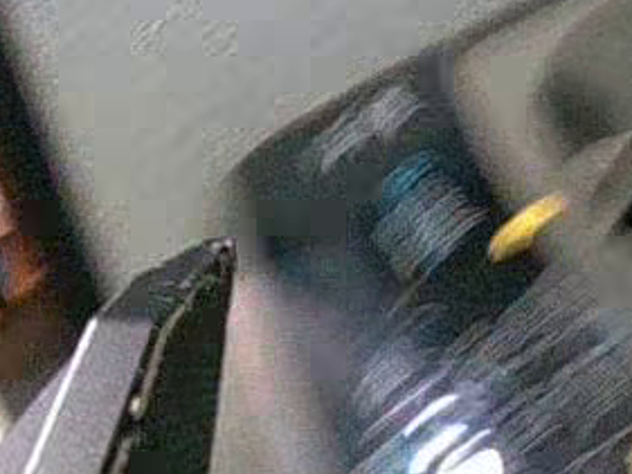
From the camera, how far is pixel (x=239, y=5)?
around 42.3 centimeters
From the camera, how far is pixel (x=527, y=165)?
around 26.4 centimeters
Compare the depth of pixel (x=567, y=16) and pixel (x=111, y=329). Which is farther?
pixel (x=567, y=16)
